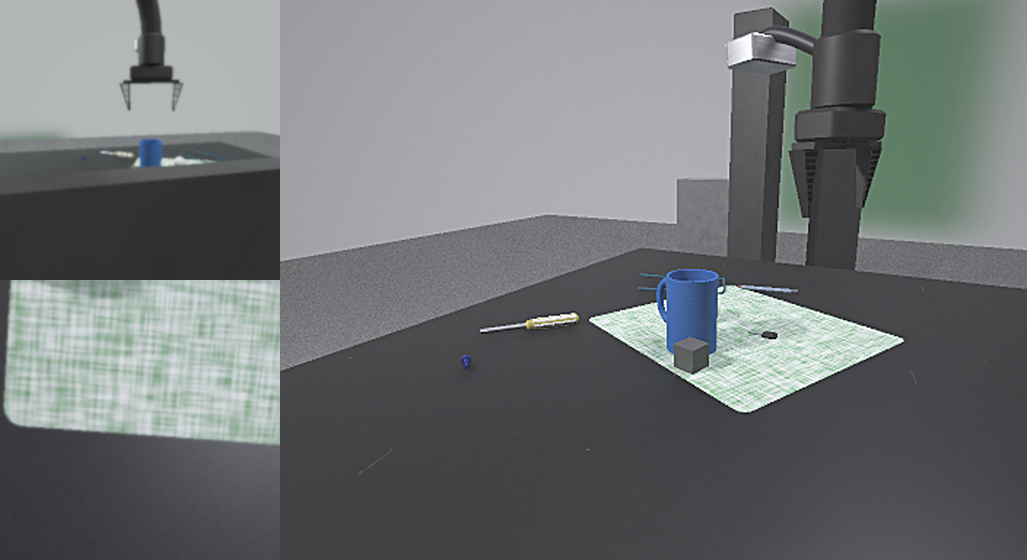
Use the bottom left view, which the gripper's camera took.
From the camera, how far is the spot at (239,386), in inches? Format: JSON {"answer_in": 12.8}
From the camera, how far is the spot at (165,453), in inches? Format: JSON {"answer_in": 13.0}
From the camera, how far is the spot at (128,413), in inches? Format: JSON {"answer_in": 12.8}
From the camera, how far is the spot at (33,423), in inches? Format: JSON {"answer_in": 12.7}
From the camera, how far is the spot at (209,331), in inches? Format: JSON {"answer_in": 12.6}
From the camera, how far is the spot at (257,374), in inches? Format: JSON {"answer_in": 12.8}
